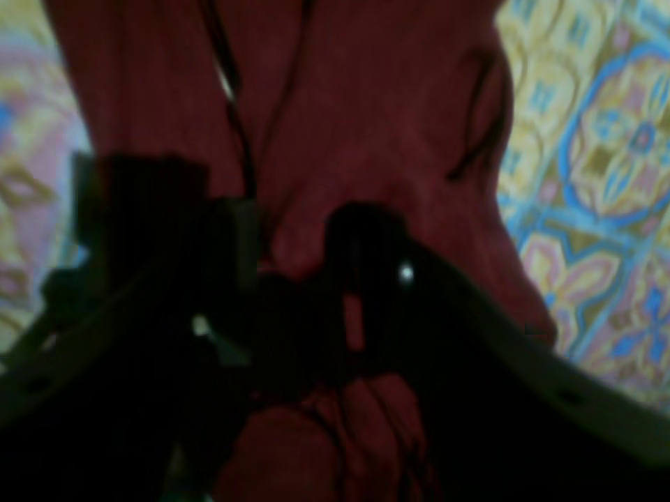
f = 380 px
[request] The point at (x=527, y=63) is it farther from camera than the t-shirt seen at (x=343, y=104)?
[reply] Yes
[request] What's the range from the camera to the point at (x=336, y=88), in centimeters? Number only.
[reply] 12.9
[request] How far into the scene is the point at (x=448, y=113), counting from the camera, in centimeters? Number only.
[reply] 14.4
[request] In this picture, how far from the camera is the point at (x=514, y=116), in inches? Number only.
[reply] 6.6
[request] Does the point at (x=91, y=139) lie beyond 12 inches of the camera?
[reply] No
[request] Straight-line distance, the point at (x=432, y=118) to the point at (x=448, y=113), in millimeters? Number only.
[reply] 7
